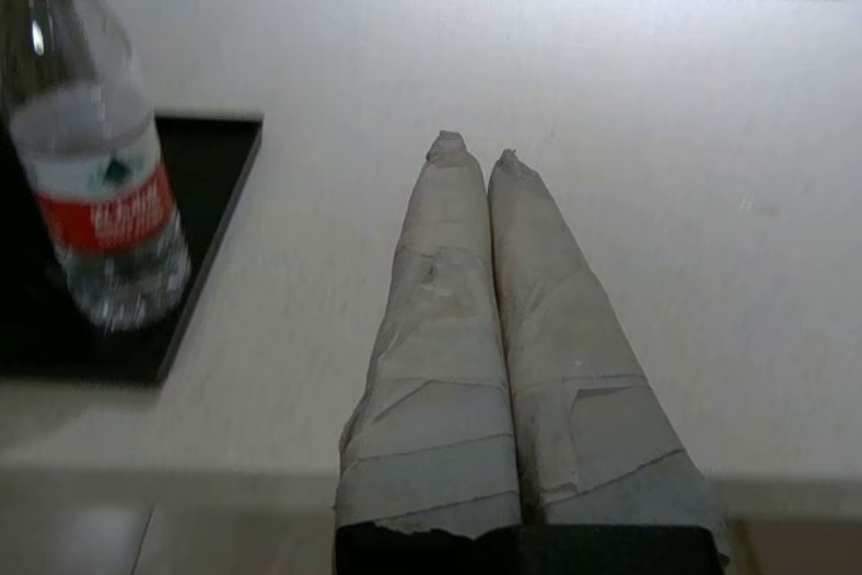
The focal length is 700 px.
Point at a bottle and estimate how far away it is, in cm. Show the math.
Location: (78, 115)
Endpoints: (12, 138), (141, 94)
Size in pixels = sqrt((141 - 12)**2 + (138 - 94)**2) = 136 px
Physical size ~ 5.9 cm
Depth = focal length * physical size / size in pixels = 700 * 5.9 / 136 = 30.4 cm
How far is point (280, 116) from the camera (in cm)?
54.8
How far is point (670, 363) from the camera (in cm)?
37.9
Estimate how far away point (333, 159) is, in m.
0.508
